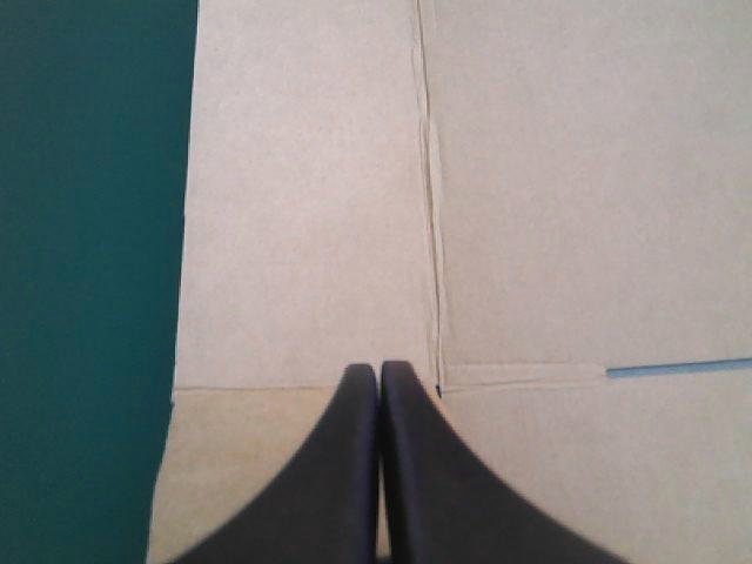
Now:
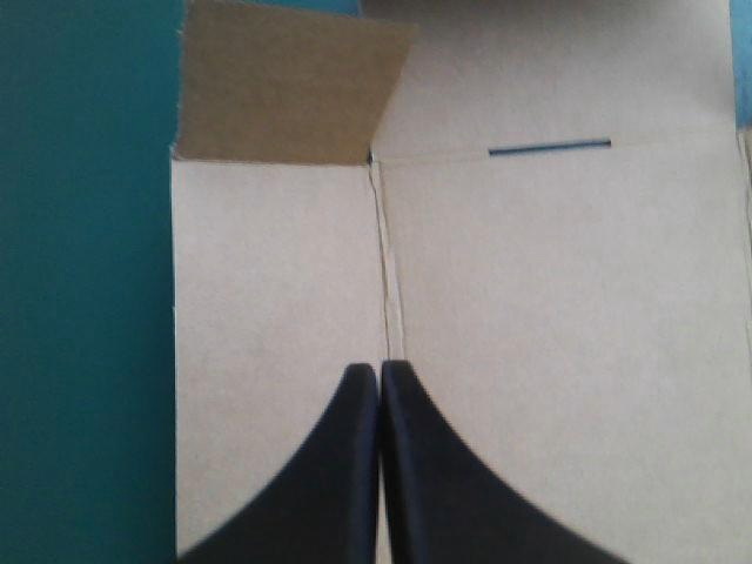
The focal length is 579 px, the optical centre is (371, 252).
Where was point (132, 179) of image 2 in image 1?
out of view
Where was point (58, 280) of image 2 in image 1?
[86, 78]
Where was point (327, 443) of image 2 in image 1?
on the gripper
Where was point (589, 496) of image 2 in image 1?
[636, 174]
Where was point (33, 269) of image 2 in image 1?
[65, 74]
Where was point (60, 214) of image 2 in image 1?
[93, 28]
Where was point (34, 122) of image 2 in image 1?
out of view
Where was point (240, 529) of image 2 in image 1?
on the gripper
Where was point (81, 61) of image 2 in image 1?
out of view
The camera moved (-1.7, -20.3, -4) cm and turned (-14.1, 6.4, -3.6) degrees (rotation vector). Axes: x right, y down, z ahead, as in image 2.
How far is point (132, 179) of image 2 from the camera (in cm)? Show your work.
Same point in image 1: out of view, so can't triangulate
Estimated depth ~ 32.5 cm
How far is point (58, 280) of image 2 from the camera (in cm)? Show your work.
Same point in image 1: (86, 78)
Lens distortion: small
Corrected for the turn = (86, 78) rotated by (14.1, -6.4, 3.6) degrees = (-24, -138)
Disparity in y = -138 - 280 = -418 px
Pixels from centre = -138 - 252 = -390 px
Depth = (focal length * move down - pixels from centre * move ahead) / disparity = (579 * (-20.3) - (-390) * (-4)) / (-418) = (-11753.7 - 1560) / (-418) = -13313.7 / (-418) = 31.9 cm
